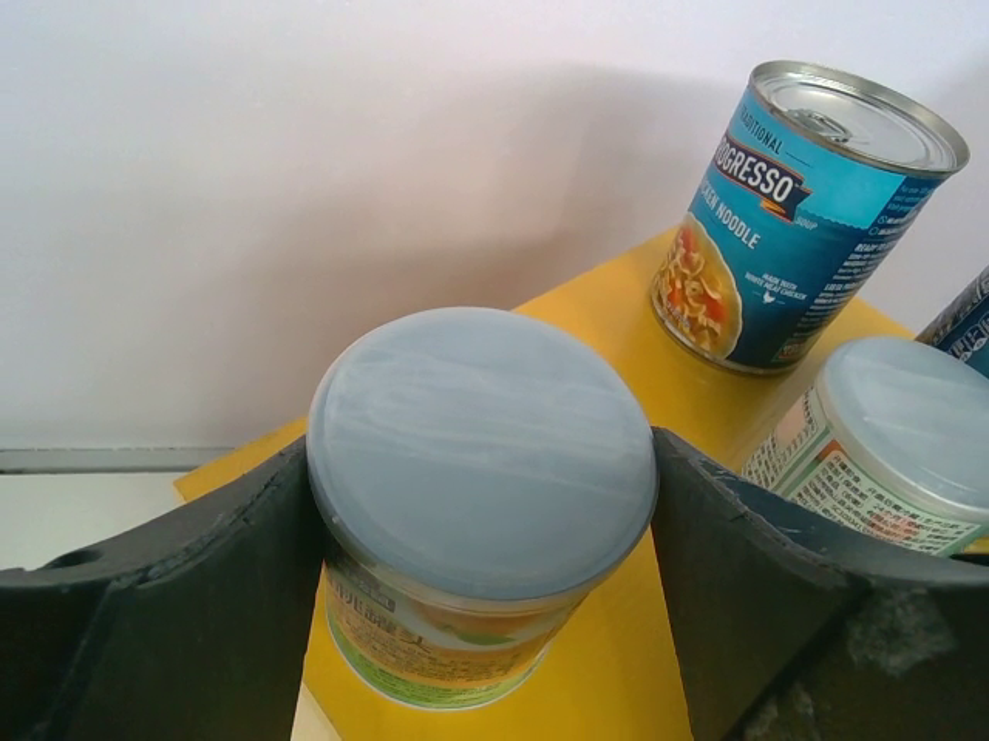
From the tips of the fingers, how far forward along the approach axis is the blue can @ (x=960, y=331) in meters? Approximately 0.074m
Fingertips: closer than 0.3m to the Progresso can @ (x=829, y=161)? Yes
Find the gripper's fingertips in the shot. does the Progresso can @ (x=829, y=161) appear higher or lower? Higher
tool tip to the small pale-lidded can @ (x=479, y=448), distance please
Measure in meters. Approximately 0.028m
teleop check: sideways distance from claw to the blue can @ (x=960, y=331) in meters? Right 0.178m
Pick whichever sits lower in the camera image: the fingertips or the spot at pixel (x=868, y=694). The spot at pixel (x=868, y=694)
